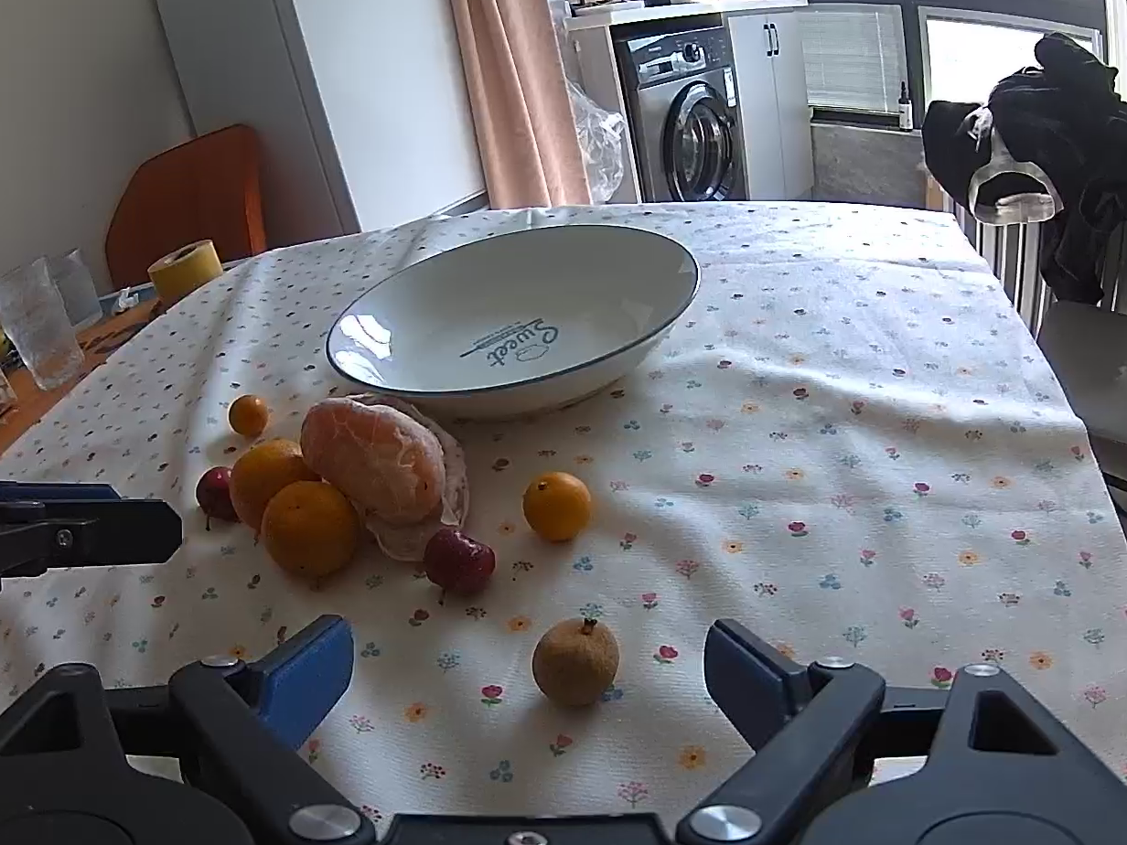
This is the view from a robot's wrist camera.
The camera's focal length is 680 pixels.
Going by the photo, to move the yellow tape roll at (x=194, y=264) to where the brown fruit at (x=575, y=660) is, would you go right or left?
right
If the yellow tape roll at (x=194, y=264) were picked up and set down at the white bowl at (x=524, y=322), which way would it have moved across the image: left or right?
right
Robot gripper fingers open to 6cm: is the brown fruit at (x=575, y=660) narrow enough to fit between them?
yes
